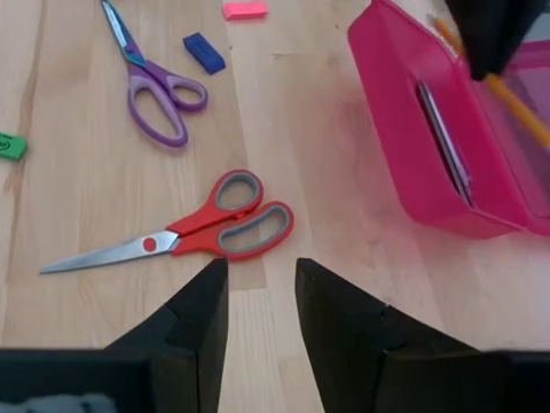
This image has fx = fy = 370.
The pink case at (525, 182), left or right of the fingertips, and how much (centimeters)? 28.2 centimeters right
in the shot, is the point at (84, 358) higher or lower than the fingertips Lower
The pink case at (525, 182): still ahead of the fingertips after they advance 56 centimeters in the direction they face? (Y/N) N
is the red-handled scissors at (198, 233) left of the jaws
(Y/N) Y
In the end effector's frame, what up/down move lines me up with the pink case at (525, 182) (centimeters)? 4.6 centimeters down
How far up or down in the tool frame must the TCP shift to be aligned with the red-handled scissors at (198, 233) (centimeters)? 6.3 centimeters down
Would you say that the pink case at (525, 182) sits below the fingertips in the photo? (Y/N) N
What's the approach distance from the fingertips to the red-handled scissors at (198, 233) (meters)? Around 0.168 meters
